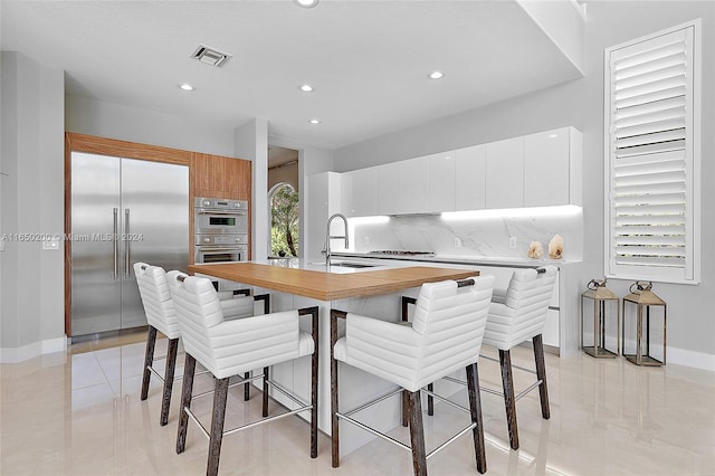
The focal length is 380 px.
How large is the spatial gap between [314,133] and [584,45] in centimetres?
343

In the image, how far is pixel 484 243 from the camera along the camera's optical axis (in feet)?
14.3

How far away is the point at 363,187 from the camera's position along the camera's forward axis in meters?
5.54

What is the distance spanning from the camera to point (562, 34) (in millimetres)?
3123

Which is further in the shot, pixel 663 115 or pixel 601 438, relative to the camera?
pixel 663 115

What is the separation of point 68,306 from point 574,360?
4.61 metres

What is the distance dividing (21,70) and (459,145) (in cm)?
436

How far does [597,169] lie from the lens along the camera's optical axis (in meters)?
3.53

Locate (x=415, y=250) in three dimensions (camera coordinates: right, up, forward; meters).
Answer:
(0.78, -0.18, 5.13)

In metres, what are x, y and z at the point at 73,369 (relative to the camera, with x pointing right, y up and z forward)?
(-2.24, -1.03, 2.96)

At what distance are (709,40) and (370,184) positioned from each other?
3655 mm

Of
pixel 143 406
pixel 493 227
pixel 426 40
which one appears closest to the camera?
pixel 143 406

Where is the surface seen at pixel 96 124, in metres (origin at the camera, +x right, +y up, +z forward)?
(-2.94, 1.28, 4.24)

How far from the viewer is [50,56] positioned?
316 cm

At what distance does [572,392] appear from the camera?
8.32ft

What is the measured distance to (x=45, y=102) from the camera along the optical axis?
3340 mm

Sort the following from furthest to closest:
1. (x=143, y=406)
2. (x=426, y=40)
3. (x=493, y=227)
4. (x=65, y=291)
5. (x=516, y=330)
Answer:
(x=493, y=227), (x=65, y=291), (x=426, y=40), (x=143, y=406), (x=516, y=330)

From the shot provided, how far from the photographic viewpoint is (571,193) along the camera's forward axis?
343 centimetres

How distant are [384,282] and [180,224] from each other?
3369mm

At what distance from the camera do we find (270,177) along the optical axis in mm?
8883

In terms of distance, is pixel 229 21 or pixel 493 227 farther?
pixel 493 227

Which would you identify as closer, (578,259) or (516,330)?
(516,330)

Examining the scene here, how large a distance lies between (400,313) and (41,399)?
2.36 metres
